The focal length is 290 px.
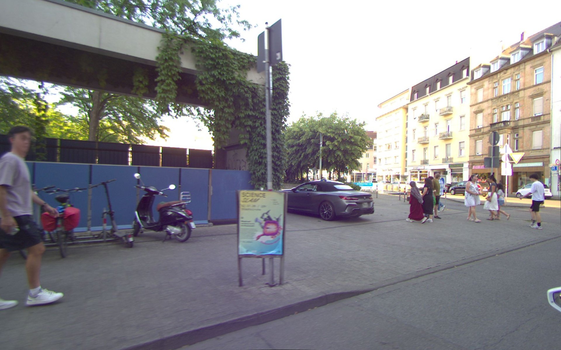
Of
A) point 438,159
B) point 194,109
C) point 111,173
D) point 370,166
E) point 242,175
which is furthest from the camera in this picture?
point 370,166

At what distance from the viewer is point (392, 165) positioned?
64.8m

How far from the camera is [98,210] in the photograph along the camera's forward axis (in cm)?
673

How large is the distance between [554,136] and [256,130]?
127 ft

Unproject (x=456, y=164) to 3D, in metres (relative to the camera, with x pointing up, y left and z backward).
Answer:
(1.86, -27.75, -45.97)

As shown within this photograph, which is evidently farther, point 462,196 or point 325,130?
point 325,130

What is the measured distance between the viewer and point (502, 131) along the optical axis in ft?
121

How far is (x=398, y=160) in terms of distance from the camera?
6238 cm

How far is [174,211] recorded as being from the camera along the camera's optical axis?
19.6ft

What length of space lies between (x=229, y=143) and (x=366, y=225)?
576cm

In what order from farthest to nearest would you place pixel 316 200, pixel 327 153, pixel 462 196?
pixel 327 153
pixel 462 196
pixel 316 200

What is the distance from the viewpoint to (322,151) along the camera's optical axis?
2432 centimetres

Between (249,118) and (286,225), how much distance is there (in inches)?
131

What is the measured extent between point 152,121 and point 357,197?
18.6m

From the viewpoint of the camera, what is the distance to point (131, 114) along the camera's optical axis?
29.8 meters

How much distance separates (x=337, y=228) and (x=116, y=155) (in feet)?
26.3

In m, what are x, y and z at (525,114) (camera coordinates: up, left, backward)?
(7.34, -29.63, -35.05)

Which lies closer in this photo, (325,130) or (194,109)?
(194,109)

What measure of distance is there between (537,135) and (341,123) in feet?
88.1

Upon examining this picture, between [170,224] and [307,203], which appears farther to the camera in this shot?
[307,203]

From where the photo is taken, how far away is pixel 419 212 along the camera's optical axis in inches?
414

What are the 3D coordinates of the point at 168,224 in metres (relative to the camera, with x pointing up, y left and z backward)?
(-0.97, 2.44, -6.14)

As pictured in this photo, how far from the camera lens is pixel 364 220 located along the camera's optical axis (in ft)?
33.4
